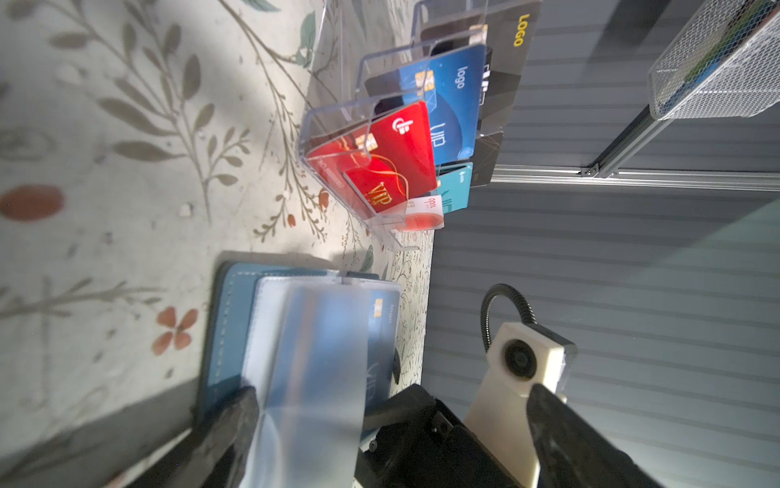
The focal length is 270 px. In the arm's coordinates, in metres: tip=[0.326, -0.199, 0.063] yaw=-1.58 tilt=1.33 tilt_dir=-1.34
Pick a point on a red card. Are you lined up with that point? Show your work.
Red card: pixel (391, 178)
Where the gripper would land if lowered straight down: (280, 381)
Error right in the picture ~ 0.083 m
Error up in the picture ~ 0.070 m
Picture right, in the arm's axes = (cos(yaw), sin(yaw)) = (cos(-1.58), sin(-1.58)) = (-0.009, -1.000)
Picture up, in the arm's axes = (-sin(yaw), cos(yaw)) = (1.000, -0.009)
Move = error right * picture right + error up * picture up = 0.083 * (-0.009, -1.000) + 0.070 * (1.000, -0.009) = (0.069, -0.084) m
New position = tip + move = (0.326, -0.199) + (0.069, -0.084) = (0.395, -0.283) m
Distance to move = sqrt(0.069**2 + (-0.084)**2) = 0.109 m
Lined up (within 0.02 m)? 0.109 >= 0.02, so no
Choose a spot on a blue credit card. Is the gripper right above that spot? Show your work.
Blue credit card: pixel (456, 68)
Where the gripper would land if lowered straight down: (280, 381)
Error right in the picture ~ 0.062 m
Error up in the picture ~ 0.115 m
Picture right, in the arm's axes = (cos(yaw), sin(yaw)) = (cos(-1.58), sin(-1.58)) = (-0.009, -1.000)
Picture up, in the arm's axes = (-sin(yaw), cos(yaw)) = (1.000, -0.009)
Move = error right * picture right + error up * picture up = 0.062 * (-0.009, -1.000) + 0.115 * (1.000, -0.009) = (0.114, -0.063) m
New position = tip + move = (0.326, -0.199) + (0.114, -0.063) = (0.440, -0.262) m
Distance to move = sqrt(0.114**2 + (-0.063)**2) = 0.130 m
Lined up (within 0.02 m)? 0.130 >= 0.02, so no
